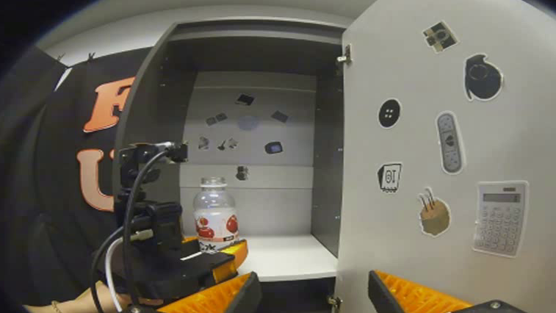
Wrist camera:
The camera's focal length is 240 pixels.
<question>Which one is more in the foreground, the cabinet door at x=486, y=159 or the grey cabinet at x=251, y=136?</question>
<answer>the cabinet door</answer>
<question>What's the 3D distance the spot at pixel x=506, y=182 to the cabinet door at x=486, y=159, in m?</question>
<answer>I get 0.026 meters.</answer>
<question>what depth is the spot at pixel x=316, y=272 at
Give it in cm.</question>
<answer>37.2 centimeters.</answer>
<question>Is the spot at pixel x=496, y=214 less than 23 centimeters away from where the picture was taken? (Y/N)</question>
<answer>Y</answer>
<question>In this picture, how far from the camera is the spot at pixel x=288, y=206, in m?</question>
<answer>Approximately 0.645 meters.</answer>
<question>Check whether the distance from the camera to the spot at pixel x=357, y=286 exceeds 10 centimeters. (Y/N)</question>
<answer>Y</answer>
